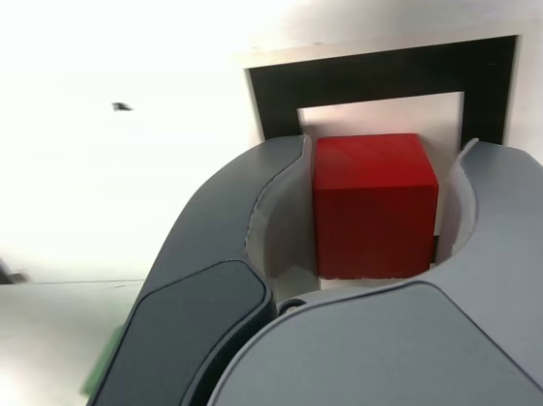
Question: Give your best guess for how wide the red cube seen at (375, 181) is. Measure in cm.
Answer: I'd say 3.8 cm.

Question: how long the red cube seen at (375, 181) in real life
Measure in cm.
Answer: About 5.4 cm.

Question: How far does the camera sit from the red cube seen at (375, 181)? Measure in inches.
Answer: It's roughly 4.8 in from the lens.

